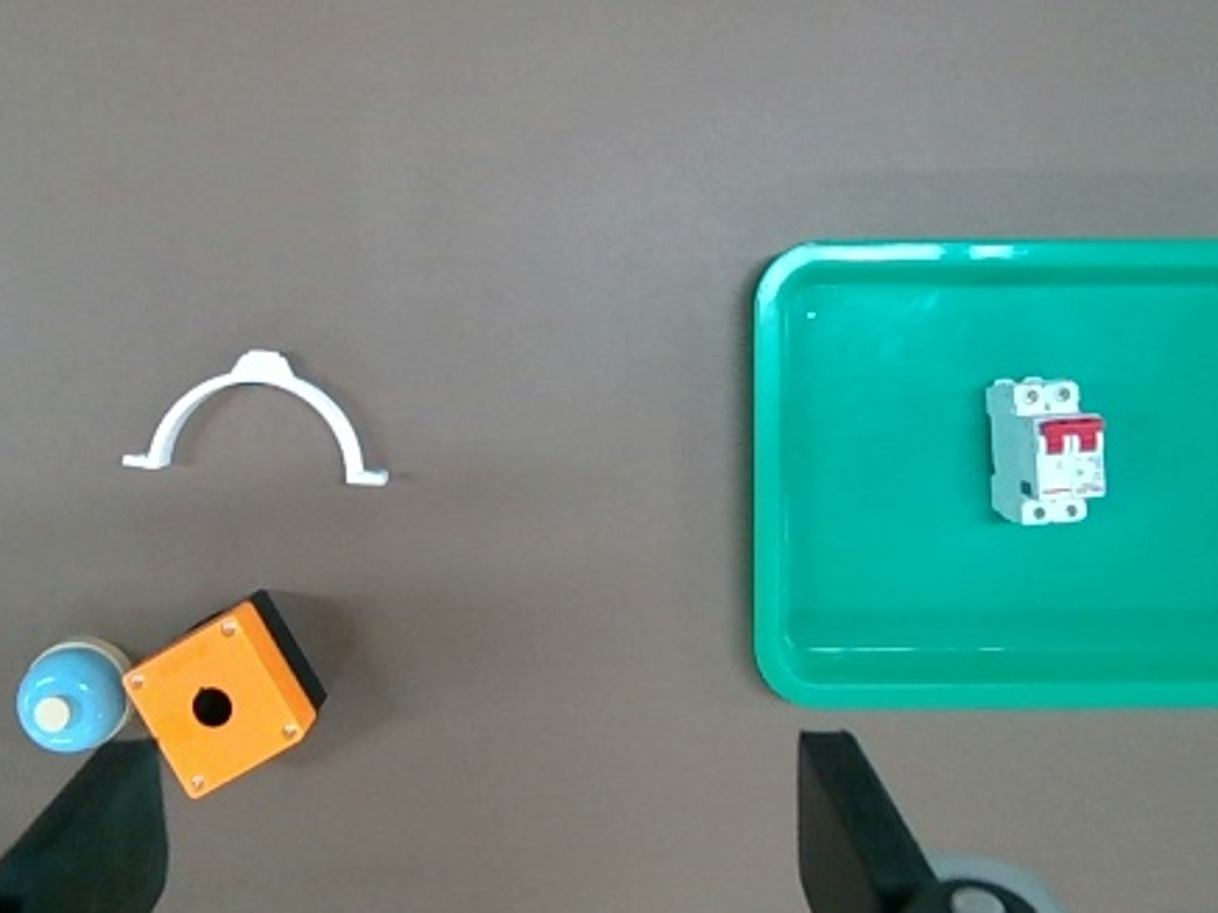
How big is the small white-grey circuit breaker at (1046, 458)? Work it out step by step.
Real size ≈ 7.7 cm
Edges: (1046, 381), (1046, 523)
Size in the image = 523 - 381 = 142 px
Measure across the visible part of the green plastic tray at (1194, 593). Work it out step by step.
Real size ≈ 26.2 cm
Edges: (1050, 241), (1050, 704)
Size in the image = 704 - 241 = 463 px
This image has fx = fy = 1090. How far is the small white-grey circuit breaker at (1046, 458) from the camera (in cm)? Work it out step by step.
Distance from the camera = focal length · real size / size in the image = 1090 · 7.7 / 142 = 59.1 cm
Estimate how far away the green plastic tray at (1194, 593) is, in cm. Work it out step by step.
Distance from the camera = focal length · real size / size in the image = 1090 · 26.2 / 463 = 61.7 cm
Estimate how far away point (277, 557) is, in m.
0.640
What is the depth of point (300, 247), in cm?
63.4
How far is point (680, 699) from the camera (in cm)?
63.9
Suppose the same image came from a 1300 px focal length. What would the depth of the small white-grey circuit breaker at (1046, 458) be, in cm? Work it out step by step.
Distance from the camera = focal length · real size / size in the image = 1300 · 7.7 / 142 = 70.5 cm
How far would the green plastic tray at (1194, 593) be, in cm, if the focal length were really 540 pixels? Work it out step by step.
Distance from the camera = focal length · real size / size in the image = 540 · 26.2 / 463 = 30.6 cm
